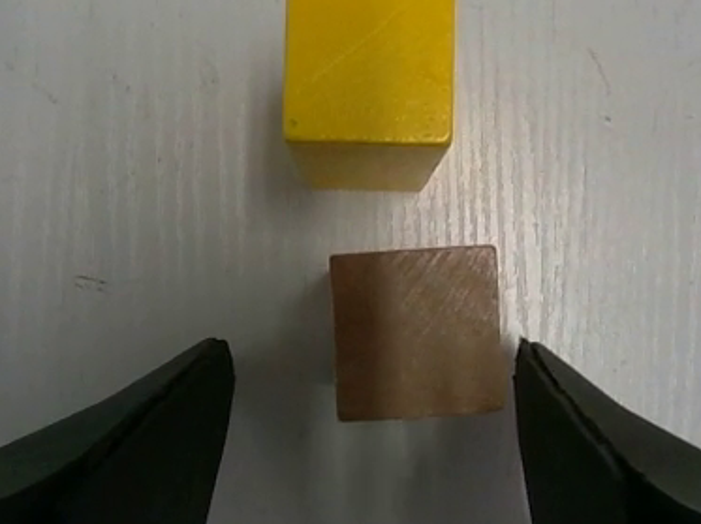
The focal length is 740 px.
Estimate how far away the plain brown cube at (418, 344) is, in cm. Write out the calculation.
Real span ≈ 2.4 cm
Opposite edges: (413, 249), (423, 416)
Span in pixels = √((423 − 413)² + (416 − 249)²) = 167 px
Depth = focal length × real span ÷ span in pixels = 740 × 2.4 ÷ 167 = 10.6 cm
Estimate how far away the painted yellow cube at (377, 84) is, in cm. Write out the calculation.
Real span ≈ 2.4 cm
Opposite edges: (284, 82), (451, 87)
Span in pixels = √((451 − 284)² + (87 − 82)²) = 167 px
Depth = focal length × real span ÷ span in pixels = 740 × 2.4 ÷ 167 = 10.6 cm
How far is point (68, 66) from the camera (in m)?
0.151
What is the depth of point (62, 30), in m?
0.151
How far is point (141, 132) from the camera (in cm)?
15.2
